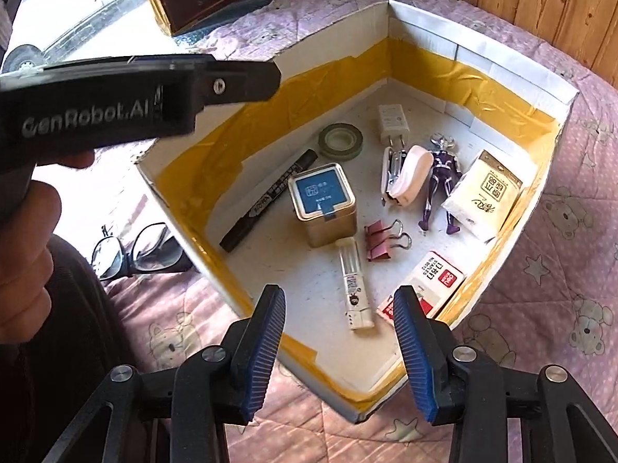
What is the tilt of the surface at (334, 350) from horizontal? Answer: 1°
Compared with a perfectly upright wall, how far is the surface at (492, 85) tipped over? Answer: 2°
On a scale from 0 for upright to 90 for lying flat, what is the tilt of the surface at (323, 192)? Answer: 87°
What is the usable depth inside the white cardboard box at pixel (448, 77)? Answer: 12 centimeters
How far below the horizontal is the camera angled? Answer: 62°
